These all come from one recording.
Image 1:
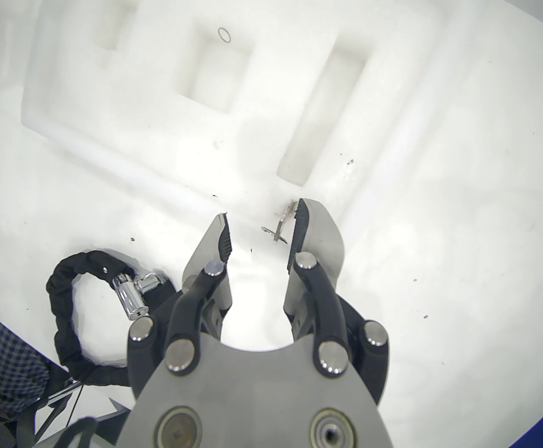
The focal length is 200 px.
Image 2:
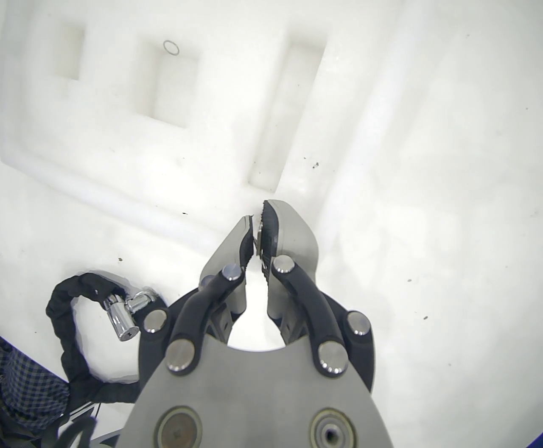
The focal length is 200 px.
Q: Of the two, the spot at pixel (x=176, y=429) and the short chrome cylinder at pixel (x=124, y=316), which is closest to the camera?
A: the spot at pixel (x=176, y=429)
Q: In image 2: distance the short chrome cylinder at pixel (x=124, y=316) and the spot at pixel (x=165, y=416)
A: 19.2 cm
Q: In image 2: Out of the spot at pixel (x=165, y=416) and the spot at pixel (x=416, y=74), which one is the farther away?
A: the spot at pixel (x=416, y=74)
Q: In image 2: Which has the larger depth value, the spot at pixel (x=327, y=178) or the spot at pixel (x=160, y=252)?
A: the spot at pixel (x=160, y=252)
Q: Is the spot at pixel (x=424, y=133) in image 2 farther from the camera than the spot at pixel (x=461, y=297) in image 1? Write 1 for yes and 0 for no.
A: 0
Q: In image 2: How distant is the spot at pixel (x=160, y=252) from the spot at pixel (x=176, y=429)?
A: 18.3 cm
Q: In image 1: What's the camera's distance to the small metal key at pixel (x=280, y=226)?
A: 14.7 cm
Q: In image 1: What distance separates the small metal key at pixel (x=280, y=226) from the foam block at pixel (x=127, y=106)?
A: 15.1 cm
